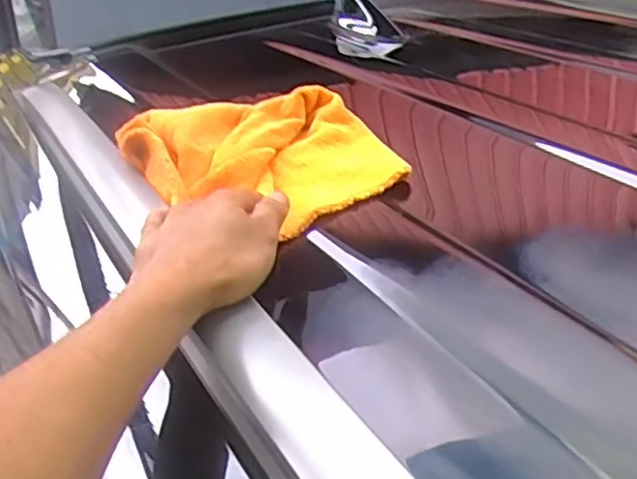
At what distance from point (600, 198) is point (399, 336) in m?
0.377

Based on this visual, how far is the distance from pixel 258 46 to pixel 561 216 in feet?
2.121

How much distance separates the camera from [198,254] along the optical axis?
16.07 inches

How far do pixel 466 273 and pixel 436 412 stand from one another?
0.418ft

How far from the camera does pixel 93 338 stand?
0.325m

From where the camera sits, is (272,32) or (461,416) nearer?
(461,416)

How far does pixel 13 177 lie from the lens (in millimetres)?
1077

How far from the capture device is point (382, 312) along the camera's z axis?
46.0cm

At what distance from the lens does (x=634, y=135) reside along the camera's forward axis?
68.6 cm

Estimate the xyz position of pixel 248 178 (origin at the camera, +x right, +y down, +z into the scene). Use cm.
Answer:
(-5.9, -5.2, 57.4)

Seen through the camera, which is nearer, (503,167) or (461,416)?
(461,416)

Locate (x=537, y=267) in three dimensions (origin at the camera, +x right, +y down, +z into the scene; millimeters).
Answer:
(152, 20, 474)

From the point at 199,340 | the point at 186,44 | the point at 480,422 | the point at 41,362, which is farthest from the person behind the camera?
the point at 186,44

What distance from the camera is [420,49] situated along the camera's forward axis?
0.981m

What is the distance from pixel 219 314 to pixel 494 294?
0.592ft

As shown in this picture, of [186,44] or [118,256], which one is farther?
[186,44]

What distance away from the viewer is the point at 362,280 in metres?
0.478

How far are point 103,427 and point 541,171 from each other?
1.584 feet

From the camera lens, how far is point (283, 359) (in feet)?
1.267

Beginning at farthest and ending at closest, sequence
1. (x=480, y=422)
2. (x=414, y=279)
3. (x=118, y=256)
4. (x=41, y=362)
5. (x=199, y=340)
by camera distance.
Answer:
(x=118, y=256) > (x=414, y=279) > (x=199, y=340) > (x=480, y=422) > (x=41, y=362)

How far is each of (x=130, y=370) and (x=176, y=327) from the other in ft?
0.159

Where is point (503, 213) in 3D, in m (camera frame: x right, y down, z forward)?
(0.174, -0.024, 0.642)

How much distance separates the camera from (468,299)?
1.481 ft
